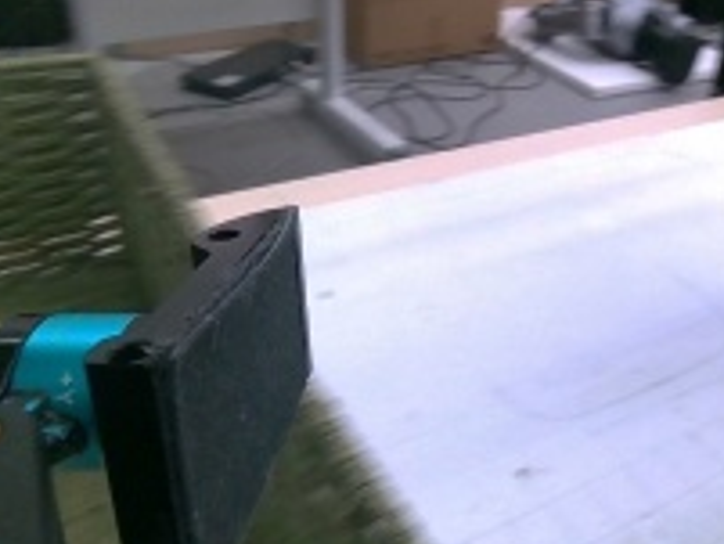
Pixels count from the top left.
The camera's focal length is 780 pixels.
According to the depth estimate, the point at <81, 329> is 87 mm from the camera.
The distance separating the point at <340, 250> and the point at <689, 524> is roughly 249 mm.
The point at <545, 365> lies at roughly 380 mm from the camera.
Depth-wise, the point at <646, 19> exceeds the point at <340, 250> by 1997 mm.
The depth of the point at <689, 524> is 299 mm.
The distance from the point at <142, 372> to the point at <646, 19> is 2724 mm.
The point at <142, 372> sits 71 mm from the camera.
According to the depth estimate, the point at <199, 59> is 2564 mm from the camera.
